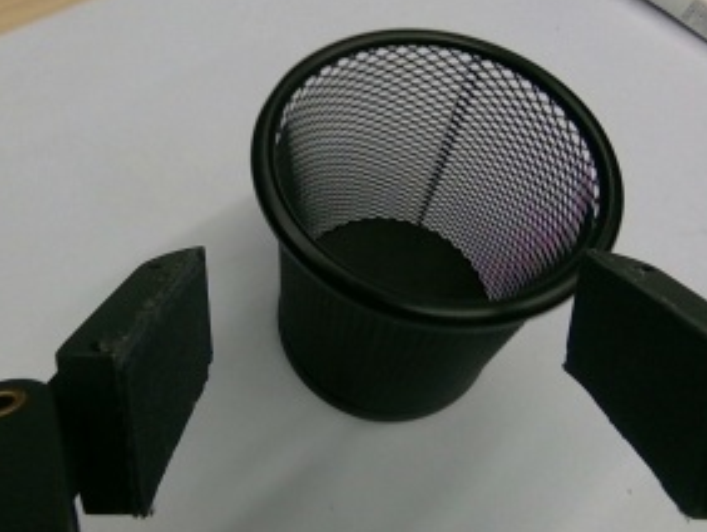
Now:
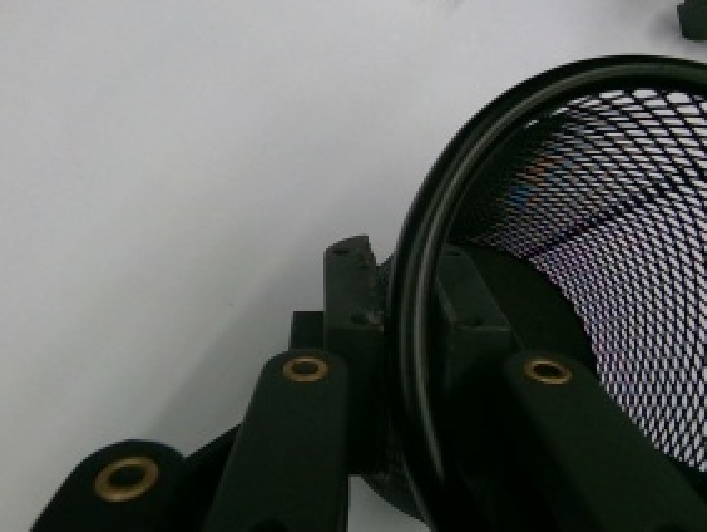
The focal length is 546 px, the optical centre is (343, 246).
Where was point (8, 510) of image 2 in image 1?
hidden
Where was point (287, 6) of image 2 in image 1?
[636, 60]
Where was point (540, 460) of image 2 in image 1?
on the gripper
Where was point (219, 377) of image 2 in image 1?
hidden
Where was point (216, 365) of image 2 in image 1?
hidden
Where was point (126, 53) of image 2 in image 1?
hidden
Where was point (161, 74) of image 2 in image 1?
hidden
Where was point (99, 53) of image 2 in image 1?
hidden
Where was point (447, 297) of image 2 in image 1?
on the gripper
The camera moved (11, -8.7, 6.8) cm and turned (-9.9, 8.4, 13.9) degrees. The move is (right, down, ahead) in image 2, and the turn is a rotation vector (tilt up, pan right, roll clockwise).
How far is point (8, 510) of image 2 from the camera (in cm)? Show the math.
Match in image 1: hidden, so can't triangulate
Depth by eye: about 15.6 cm
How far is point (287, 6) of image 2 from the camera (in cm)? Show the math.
Match in image 1: (636, 60)
Lens distortion: small
With the camera's turn undone = (636, 60) rotated by (9.9, -8.4, -13.9) degrees = (496, -96)
Disparity in x = 496 - 287 = 209 px
Pixels from centre = 496 - 343 = 153 px
Depth = (focal length * move right - pixels from centre * move ahead) / disparity = (546 * 11 - 153 * 6.8) / 209 = (6006 - 1040.4) / 209 = 4965.6 / 209 = 23.8 cm
